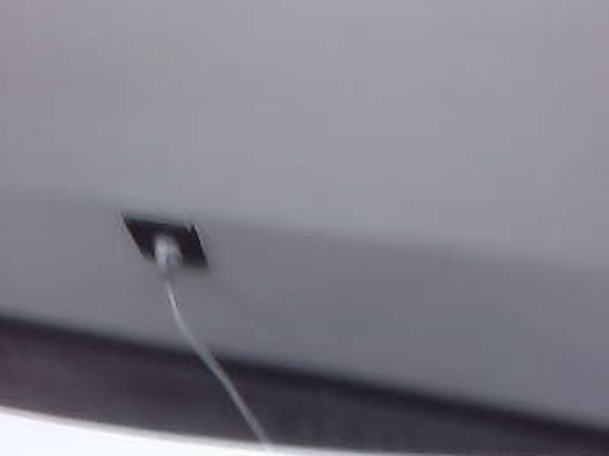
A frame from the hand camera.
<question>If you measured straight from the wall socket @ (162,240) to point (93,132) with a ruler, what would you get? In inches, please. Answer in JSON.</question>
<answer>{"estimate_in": 7.2}</answer>
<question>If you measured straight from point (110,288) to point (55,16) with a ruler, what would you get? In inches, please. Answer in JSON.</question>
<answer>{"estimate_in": 19.7}</answer>
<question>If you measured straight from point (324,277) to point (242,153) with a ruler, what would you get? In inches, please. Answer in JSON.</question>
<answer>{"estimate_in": 8.6}</answer>
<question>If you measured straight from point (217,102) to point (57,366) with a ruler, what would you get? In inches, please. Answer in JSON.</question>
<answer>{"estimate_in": 28.5}</answer>
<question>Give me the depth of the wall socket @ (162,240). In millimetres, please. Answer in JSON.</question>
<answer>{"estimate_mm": 979}</answer>
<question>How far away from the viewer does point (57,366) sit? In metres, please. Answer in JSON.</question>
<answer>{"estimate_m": 1.309}</answer>
